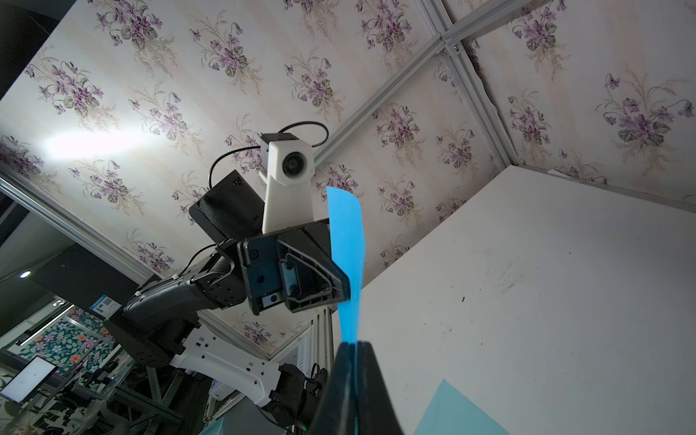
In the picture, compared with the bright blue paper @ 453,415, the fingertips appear higher.
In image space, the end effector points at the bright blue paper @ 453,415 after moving down.
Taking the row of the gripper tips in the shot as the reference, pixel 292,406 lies below it.
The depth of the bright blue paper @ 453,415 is 0.39 m.
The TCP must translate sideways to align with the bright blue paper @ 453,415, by 0.16 m right.
